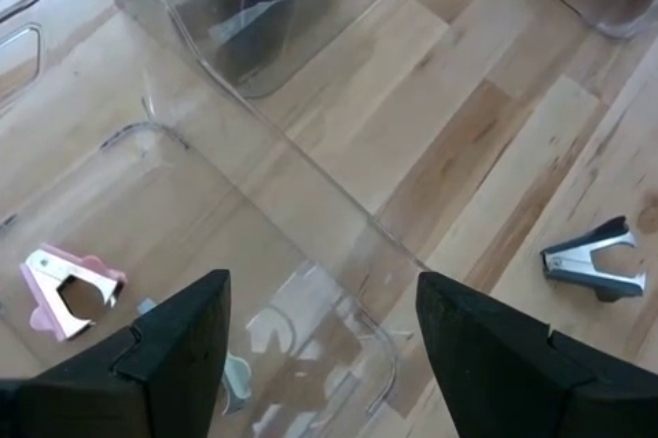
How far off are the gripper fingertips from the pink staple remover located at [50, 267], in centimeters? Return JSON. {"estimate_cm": 19.6}
